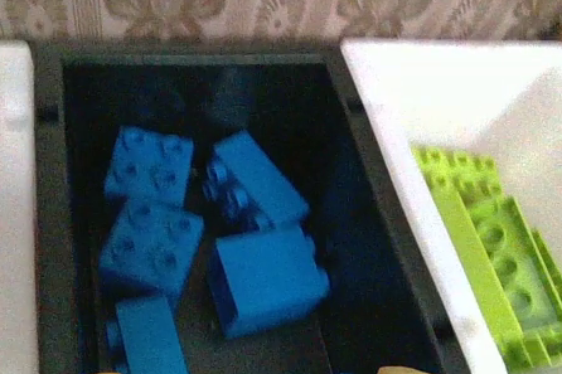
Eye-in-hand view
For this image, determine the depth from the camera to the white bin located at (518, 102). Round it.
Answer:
10 inches
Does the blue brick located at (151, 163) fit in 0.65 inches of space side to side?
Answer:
nope
